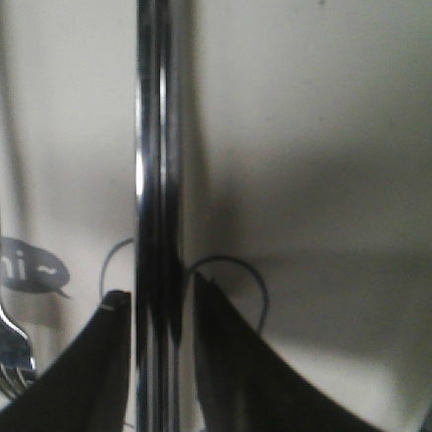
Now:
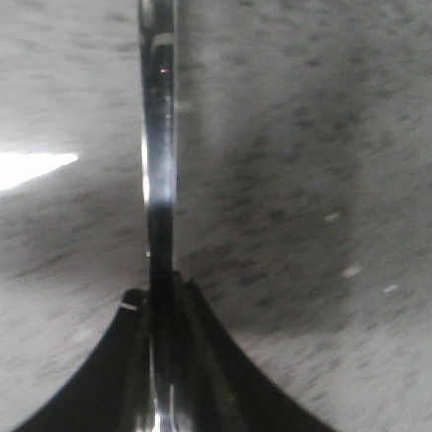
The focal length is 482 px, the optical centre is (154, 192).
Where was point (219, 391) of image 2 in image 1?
on the gripper
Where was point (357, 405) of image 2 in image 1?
out of view
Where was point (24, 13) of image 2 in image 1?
out of view
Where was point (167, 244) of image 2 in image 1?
moved
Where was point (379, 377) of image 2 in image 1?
out of view
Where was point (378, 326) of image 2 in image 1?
out of view
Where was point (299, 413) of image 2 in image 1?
on the gripper
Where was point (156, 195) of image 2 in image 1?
moved
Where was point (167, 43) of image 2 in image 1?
moved
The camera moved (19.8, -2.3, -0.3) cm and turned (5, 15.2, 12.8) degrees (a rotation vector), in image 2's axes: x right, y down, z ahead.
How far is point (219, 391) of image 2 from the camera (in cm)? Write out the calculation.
In image 1: it moves with the camera, so can't triangulate
Depth ≈ 7.2 cm
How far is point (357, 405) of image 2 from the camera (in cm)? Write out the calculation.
In image 1: out of view, so can't triangulate
Depth ≈ 14.8 cm
